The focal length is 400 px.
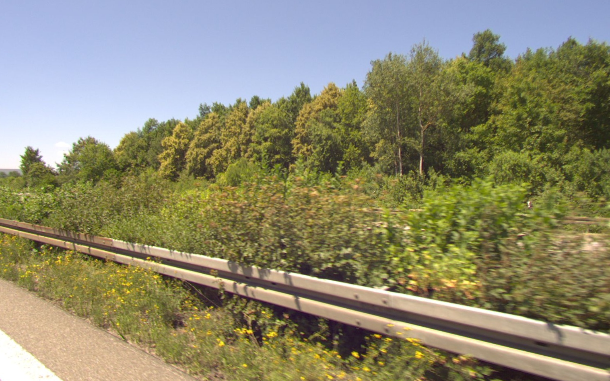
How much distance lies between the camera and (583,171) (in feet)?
68.8

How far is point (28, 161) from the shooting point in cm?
7301

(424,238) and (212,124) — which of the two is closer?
(424,238)

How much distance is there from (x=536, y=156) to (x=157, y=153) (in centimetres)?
5575

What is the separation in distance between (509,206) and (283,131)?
46.5m

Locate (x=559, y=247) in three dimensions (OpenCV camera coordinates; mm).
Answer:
(1474, 322, 2441)

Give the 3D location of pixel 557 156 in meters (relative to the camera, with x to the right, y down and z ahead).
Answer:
(14.63, -1.93, 24.28)

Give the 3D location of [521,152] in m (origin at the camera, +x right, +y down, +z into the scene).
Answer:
(13.17, -2.30, 25.28)

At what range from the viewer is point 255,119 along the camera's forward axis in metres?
50.6

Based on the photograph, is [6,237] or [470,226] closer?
[470,226]

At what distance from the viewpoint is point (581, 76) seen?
34.1m

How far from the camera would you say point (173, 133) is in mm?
69793

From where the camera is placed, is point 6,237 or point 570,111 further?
point 570,111

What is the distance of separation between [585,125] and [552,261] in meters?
41.7

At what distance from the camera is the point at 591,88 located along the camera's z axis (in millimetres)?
32588

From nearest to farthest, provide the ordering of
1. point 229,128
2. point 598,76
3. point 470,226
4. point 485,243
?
point 485,243 < point 470,226 < point 598,76 < point 229,128

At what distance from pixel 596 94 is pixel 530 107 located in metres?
12.4

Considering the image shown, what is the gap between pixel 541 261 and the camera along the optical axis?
2.67 meters

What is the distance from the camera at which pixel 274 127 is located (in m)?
49.7

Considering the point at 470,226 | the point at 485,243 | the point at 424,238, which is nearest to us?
the point at 485,243

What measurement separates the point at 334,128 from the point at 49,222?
36.5 metres

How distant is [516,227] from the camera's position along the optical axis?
108 inches

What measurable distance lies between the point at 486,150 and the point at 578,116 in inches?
262
